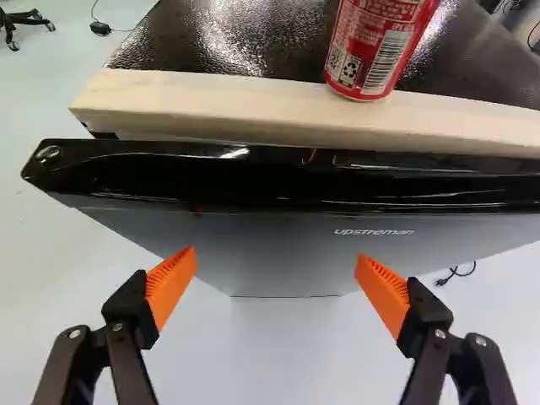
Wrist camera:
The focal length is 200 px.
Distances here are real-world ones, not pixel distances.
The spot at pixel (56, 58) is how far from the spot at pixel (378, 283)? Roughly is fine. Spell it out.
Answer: two hundred fifty-nine centimetres
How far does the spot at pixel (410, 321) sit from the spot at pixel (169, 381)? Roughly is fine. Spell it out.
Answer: eighty-seven centimetres
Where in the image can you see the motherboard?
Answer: motherboard not found
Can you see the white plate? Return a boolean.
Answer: false
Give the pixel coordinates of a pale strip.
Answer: (211, 105)
